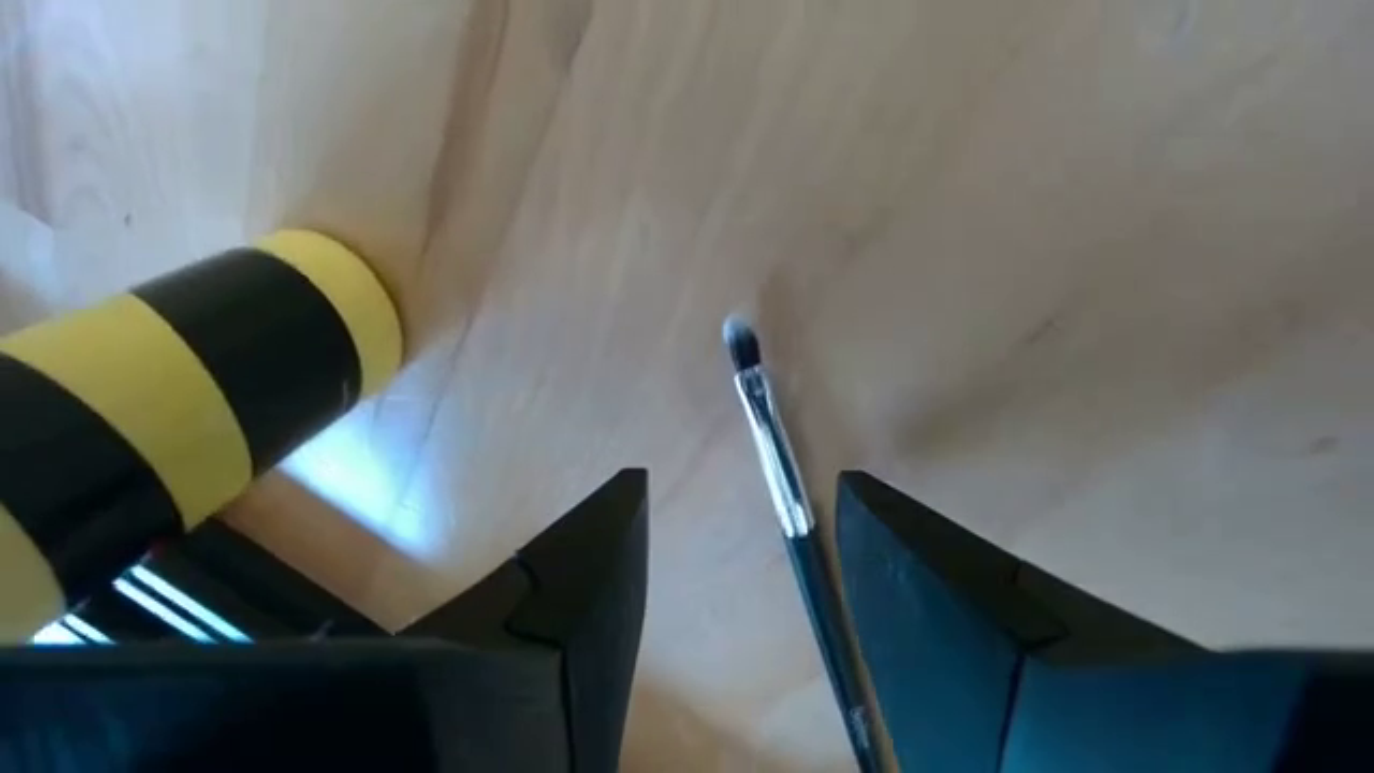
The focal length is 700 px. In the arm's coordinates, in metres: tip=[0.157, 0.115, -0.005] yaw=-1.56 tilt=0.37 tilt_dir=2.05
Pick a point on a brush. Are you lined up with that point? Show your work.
Brush: at (773, 460)
Spot straight below the gripper: (762, 472)
Error right in the image ~ 0.002 m
Error up in the image ~ 0.003 m
Image right, in the arm's axes = (cos(yaw), sin(yaw)) = (cos(-1.56), sin(-1.56)) = (0.011, -1.000)
Image up, in the arm's axes = (-sin(yaw), cos(yaw)) = (1.000, 0.011)
Move = error right * image right + error up * image up = 0.002 * (0.011, -1.000) + 0.003 * (1.000, 0.011) = (0.003, -0.002) m
New position = tip + move = (0.157, 0.115) + (0.003, -0.002) = (0.160, 0.113) m
Length of the move = sqrt(0.003**2 + (-0.002)**2) = 0.004 m
Lined up (within 0.02 m)? 0.004 < 0.02, so yes
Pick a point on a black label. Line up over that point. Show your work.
Black label: at (254, 348)
Spot straight below the gripper: (762, 472)
Error right in the image ~ -0.074 m
Error up in the image ~ 0.023 m
Image right, in the arm's axes = (cos(yaw), sin(yaw)) = (cos(-1.56), sin(-1.56)) = (0.011, -1.000)
Image up, in the arm's axes = (-sin(yaw), cos(yaw)) = (1.000, 0.011)
Move = error right * image right + error up * image up = -0.074 * (0.011, -1.000) + 0.023 * (1.000, 0.011) = (0.022, 0.074) m
New position = tip + move = (0.157, 0.115) + (0.022, 0.074) = (0.179, 0.189) m
Length of the move = sqrt(0.022**2 + 0.074**2) = 0.077 m
Lined up before moving (within 0.02 m)? 0.077 >= 0.02, so no
